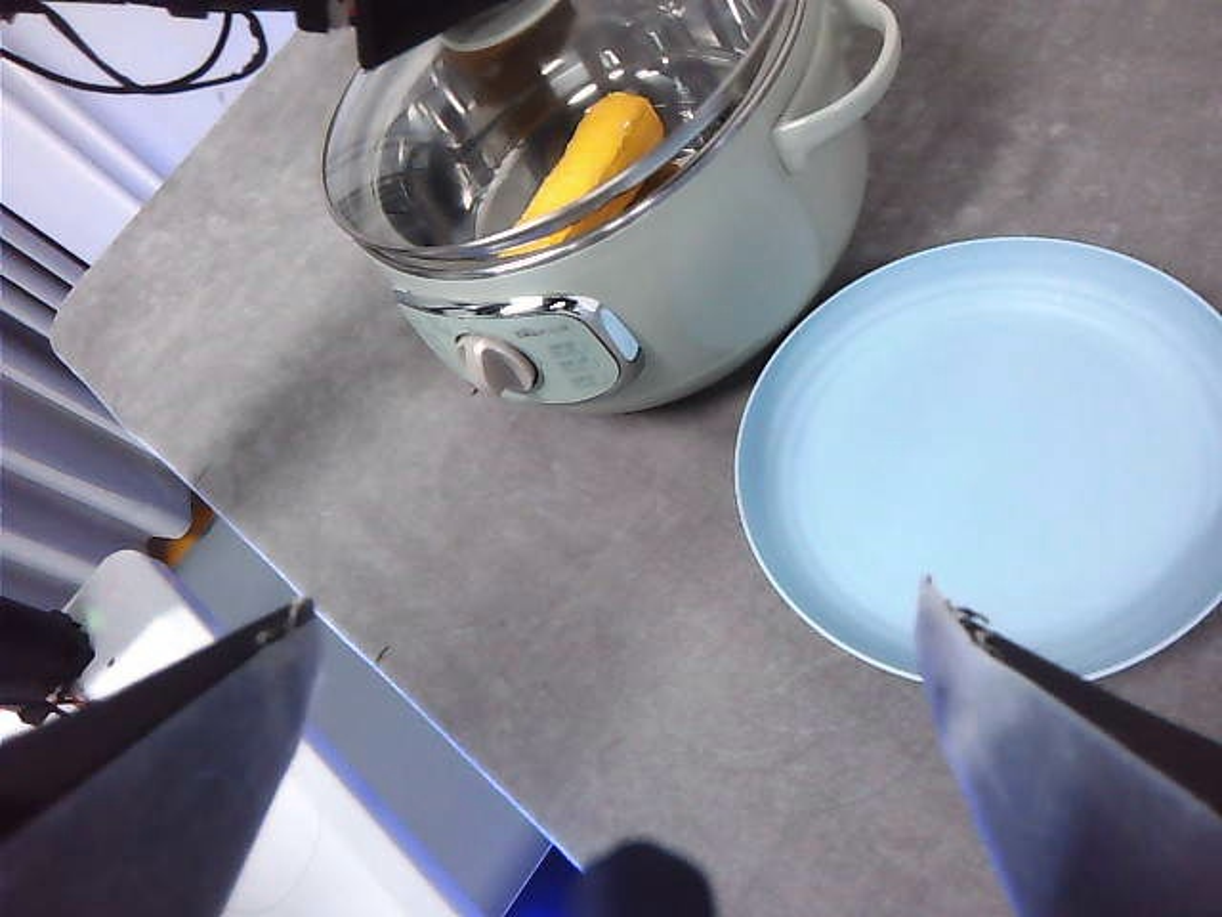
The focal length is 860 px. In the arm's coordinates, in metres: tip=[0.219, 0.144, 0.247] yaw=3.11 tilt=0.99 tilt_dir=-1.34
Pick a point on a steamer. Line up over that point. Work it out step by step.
Steamer: pixel (705, 247)
Going straight down, the gripper lands at: (853, 851)
Error right in the picture ≈ -0.014 m
Error up in the picture ≈ 0.211 m
Picture right, in the arm's axes = (cos(yaw), sin(yaw)) = (cos(3.11), sin(3.11)) = (-1.000, 0.032)
Picture up, in the arm's axes = (-sin(yaw), cos(yaw)) = (-0.032, -1.000)
Move = error right * picture right + error up * picture up = -0.014 * (-1.000, 0.032) + 0.211 * (-0.032, -1.000) = (0.007, -0.211) m
Goal = tip + move = (0.219, 0.144) + (0.007, -0.211) = (0.226, -0.067) m
Length of the move = sqrt(0.007^2 + (-0.211)^2) = 0.211 m
Lined up before the move (within 0.02 m)? 0.211 >= 0.02, so no
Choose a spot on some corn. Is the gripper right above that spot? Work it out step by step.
Corn: pixel (592, 151)
Going straight down, the gripper lands at: (853, 851)
Error right in the picture ≈ -0.070 m
Error up in the picture ≈ 0.308 m
Picture right, in the arm's axes = (cos(yaw), sin(yaw)) = (cos(3.11), sin(3.11)) = (-1.000, 0.032)
Picture up, in the arm's axes = (-sin(yaw), cos(yaw)) = (-0.032, -1.000)
Move = error right * picture right + error up * picture up = -0.070 * (-1.000, 0.032) + 0.308 * (-0.032, -1.000) = (0.060, -0.310) m
Goal = tip + move = (0.219, 0.144) + (0.060, -0.310) = (0.279, -0.166) m
Length of the move = sqrt(0.060^2 + (-0.310)^2) = 0.316 m
Lined up (within 0.02 m)? 0.316 >= 0.02, so no
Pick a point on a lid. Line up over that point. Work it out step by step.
Lid: pixel (438, 151)
Going straight down, the gripper lands at: (853, 851)
Error right in the picture ≈ -0.160 m
Error up in the picture ≈ 0.341 m
Picture right, in the arm's axes = (cos(yaw), sin(yaw)) = (cos(3.11), sin(3.11)) = (-1.000, 0.032)
Picture up, in the arm's axes = (-sin(yaw), cos(yaw)) = (-0.032, -1.000)
Move = error right * picture right + error up * picture up = -0.160 * (-1.000, 0.032) + 0.341 * (-0.032, -1.000) = (0.149, -0.346) m
Goal = tip + move = (0.219, 0.144) + (0.149, -0.346) = (0.368, -0.202) m
Length of the move = sqrt(0.149^2 + (-0.346)^2) = 0.377 m
Lined up before the move (within 0.02 m)? 0.377 >= 0.02, so no
